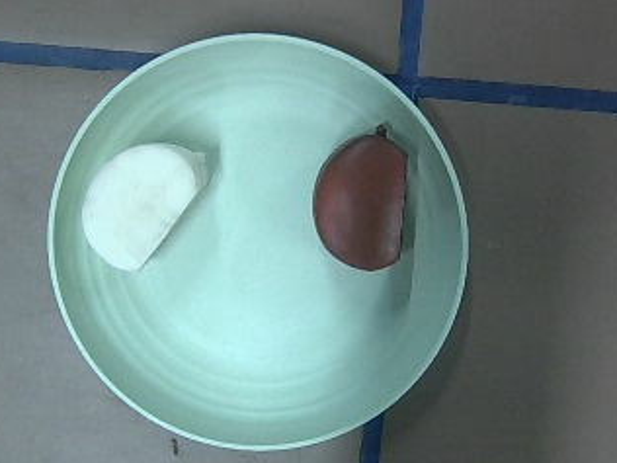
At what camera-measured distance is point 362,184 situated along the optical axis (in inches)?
16.41

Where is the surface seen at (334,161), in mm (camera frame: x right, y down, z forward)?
(12, -32, 422)

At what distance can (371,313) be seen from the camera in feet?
1.494

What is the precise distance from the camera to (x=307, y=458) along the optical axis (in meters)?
0.470

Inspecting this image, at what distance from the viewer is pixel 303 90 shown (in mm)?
440

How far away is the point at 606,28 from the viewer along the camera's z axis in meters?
0.441

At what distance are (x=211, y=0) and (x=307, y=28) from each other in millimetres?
48

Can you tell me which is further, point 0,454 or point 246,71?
point 0,454

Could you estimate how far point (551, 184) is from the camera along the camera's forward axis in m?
0.450

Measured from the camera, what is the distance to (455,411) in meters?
0.465

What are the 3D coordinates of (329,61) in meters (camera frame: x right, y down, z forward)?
(0.009, -0.079, 0.428)

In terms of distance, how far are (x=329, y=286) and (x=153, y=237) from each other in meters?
0.093

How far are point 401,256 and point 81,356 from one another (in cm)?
17.3

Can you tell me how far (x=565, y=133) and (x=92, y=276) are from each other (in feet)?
0.792

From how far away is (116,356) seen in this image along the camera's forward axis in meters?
0.446

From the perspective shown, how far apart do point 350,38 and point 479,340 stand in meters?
0.164

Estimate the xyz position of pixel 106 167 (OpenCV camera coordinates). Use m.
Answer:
(-0.092, -0.029, 0.415)

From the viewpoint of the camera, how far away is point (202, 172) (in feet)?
1.409

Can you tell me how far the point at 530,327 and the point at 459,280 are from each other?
5.4cm
